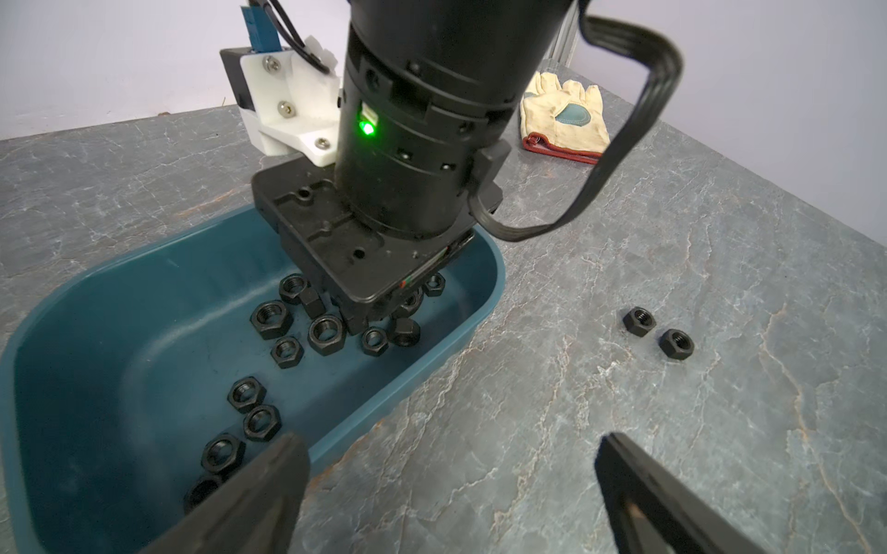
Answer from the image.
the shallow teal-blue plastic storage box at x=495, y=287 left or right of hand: right
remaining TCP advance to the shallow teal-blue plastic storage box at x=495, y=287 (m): 0.11
